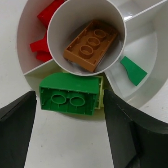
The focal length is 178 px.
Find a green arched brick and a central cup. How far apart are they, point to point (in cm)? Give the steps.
Green arched brick: pixel (68, 102), depth ≈ 15.5 cm
Central cup: pixel (86, 9), depth ≈ 15.3 cm
Difference across the image ≈ 8.2 cm
Depth difference = 15.5 - 15.3 = 0.2 cm
Distance = √(difference across the image² + depth difference²) = √(8.2² + 0.2²) = 8.2 cm
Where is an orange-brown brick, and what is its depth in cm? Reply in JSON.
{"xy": [90, 45], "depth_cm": 17.2}
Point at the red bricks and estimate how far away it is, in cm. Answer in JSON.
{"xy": [42, 45], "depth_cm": 18.7}
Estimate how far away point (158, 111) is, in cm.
23.3
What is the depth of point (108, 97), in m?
0.12
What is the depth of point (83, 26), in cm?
18.6
